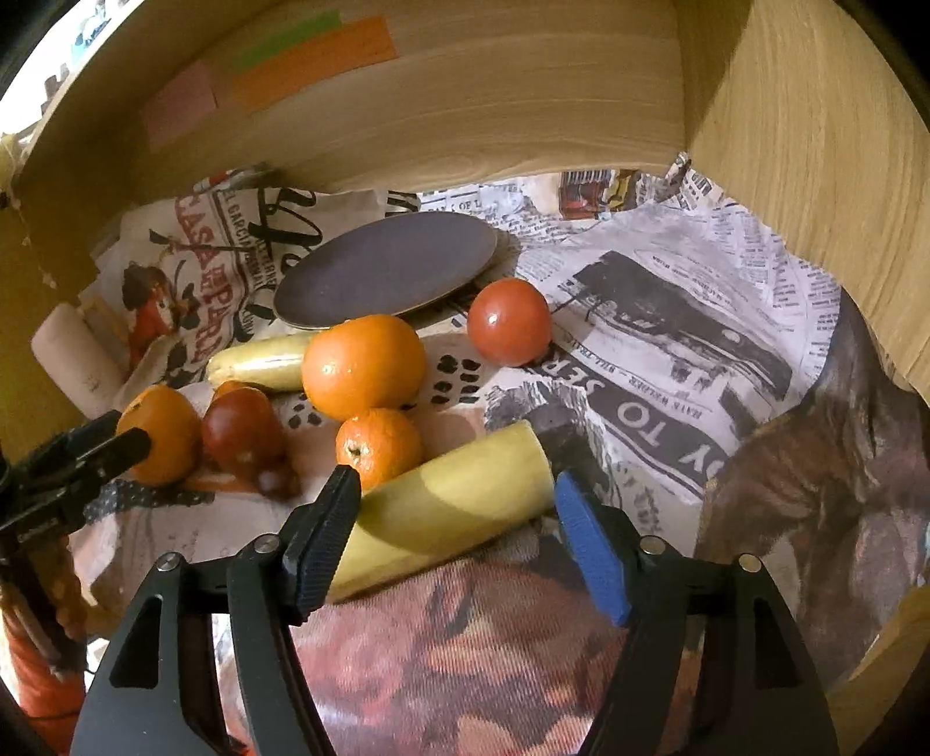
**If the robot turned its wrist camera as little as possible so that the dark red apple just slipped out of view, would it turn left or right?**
Right

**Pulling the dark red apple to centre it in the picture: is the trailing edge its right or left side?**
Left

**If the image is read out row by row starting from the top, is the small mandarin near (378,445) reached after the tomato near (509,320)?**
Yes

